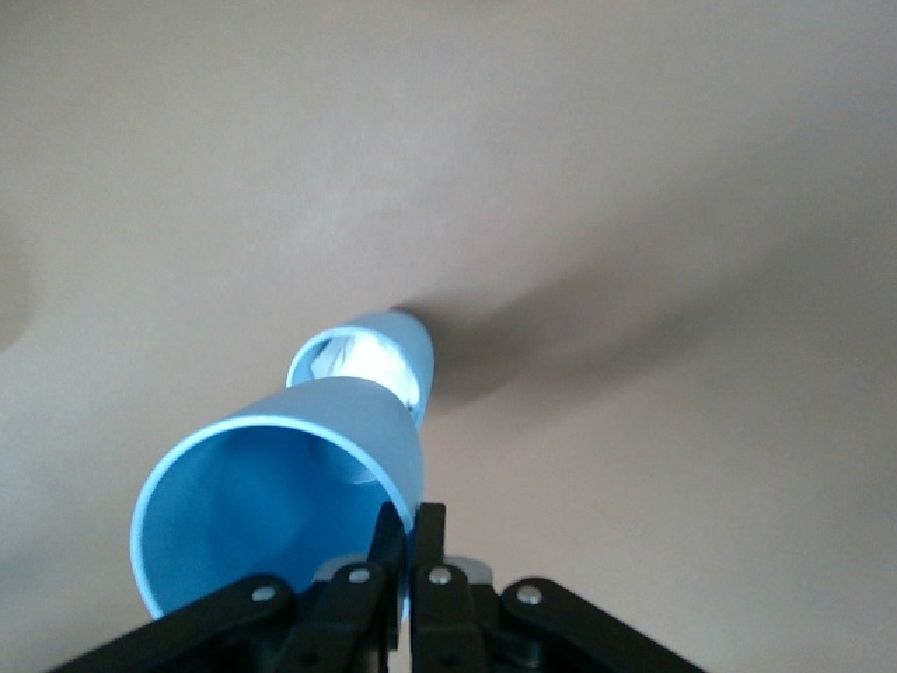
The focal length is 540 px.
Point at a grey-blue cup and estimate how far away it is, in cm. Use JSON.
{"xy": [398, 352], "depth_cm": 30.6}
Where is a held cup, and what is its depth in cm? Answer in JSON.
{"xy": [265, 506], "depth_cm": 19.5}
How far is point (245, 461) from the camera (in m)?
0.191
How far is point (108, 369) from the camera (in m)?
0.423
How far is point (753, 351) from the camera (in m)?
0.368
